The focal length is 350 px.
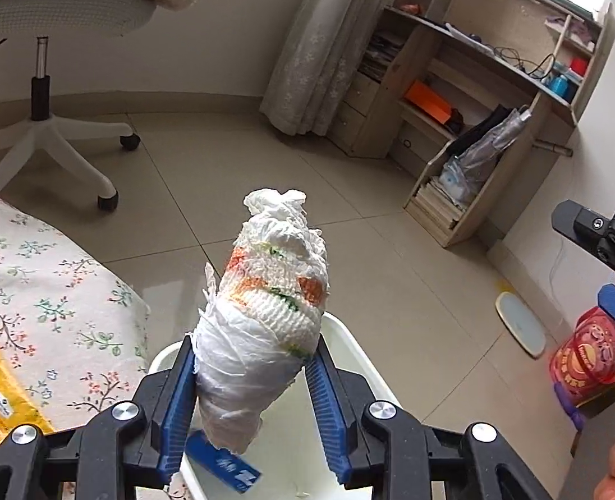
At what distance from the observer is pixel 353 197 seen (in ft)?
4.081

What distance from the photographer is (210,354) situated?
0.330 ft

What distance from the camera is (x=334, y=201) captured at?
1.168 m

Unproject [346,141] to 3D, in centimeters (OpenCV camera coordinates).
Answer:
(18.6, -48.7, 151.4)

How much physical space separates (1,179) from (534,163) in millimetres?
1767

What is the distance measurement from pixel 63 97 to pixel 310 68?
91.1cm

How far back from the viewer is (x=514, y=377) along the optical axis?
87.5 cm

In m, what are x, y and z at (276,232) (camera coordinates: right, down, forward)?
(-0.010, -0.006, 0.113)

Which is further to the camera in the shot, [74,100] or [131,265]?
[74,100]

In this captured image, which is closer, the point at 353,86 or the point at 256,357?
the point at 256,357

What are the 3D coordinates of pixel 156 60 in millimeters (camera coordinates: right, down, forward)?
(-532, -721, 1065)

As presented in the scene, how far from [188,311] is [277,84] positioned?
40.21 inches

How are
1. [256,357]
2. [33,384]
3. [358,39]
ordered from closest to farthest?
[256,357], [33,384], [358,39]

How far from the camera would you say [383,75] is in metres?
1.301

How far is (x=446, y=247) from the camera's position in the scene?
1.266 m

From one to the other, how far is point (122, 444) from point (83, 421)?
21.2 cm

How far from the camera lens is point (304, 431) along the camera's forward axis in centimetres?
44.5

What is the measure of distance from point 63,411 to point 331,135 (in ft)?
5.025

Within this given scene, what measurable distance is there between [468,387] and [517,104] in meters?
1.121

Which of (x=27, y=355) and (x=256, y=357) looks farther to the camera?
(x=27, y=355)

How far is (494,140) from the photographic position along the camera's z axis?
978 mm

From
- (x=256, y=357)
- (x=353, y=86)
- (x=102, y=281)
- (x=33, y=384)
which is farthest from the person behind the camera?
(x=353, y=86)

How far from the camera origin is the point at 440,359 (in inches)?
31.95
